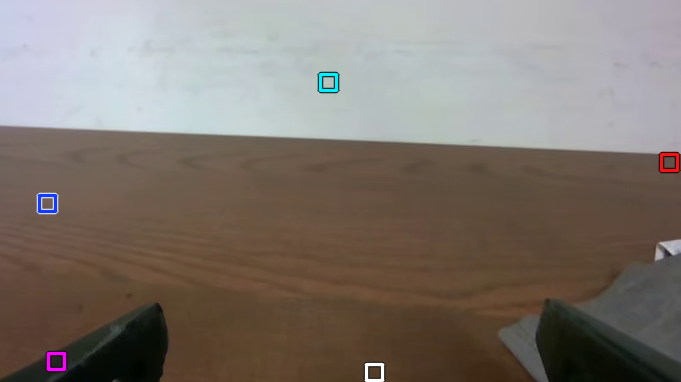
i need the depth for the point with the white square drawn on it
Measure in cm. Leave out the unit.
26.3

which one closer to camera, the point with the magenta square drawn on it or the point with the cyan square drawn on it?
point with the magenta square drawn on it

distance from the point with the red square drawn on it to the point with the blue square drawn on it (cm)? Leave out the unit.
83.0

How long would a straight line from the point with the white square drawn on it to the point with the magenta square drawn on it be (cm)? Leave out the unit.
23.0

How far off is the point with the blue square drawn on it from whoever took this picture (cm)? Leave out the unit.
47.1

